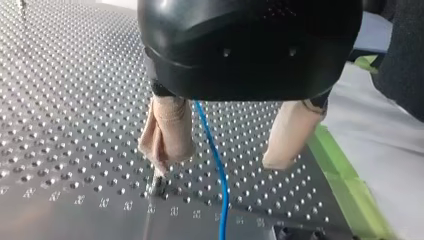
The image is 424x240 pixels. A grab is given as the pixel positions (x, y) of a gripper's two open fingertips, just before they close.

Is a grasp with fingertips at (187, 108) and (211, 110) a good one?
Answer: No

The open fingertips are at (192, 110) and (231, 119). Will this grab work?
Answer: No

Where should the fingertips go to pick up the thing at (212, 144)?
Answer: [[192, 144], [222, 137]]

